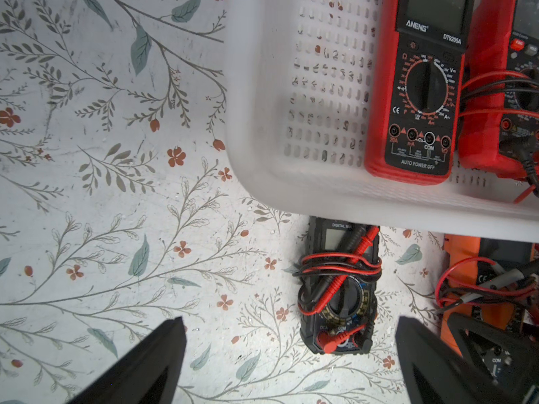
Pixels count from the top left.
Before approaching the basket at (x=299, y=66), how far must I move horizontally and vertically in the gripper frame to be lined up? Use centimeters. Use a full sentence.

To center the basket at (x=299, y=66) on the tool axis, the gripper moves 1.3 cm to the right and 9.9 cm up.

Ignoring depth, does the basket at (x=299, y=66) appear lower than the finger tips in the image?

No.

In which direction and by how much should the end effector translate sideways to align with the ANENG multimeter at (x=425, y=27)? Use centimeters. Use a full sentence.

To be in line with the ANENG multimeter at (x=425, y=27), the fingertips should slide 13.0 cm to the right.

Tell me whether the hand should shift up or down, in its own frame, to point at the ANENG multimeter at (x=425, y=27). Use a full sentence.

In the gripper frame, pointing straight at the ANENG multimeter at (x=425, y=27) requires the gripper to move up.

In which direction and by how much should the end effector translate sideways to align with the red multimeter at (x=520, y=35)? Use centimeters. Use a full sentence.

To be in line with the red multimeter at (x=520, y=35), the fingertips should slide 21.5 cm to the right.

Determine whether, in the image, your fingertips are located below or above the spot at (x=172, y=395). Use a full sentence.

In the image, the fingertips are above the spot at (x=172, y=395).

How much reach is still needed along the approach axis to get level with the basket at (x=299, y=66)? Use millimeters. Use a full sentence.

The basket at (x=299, y=66) lies ahead of the gripper tips, along the gripper axis, by 194 mm.

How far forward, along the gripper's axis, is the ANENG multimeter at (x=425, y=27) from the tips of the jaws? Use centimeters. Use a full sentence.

The gripper's remaining advance to be level with the ANENG multimeter at (x=425, y=27) is 19.5 cm.

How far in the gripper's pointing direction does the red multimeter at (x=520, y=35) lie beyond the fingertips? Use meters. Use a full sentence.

Projected onto the approach axis, the distance from the fingertips to the red multimeter at (x=520, y=35) comes to 0.189 m.

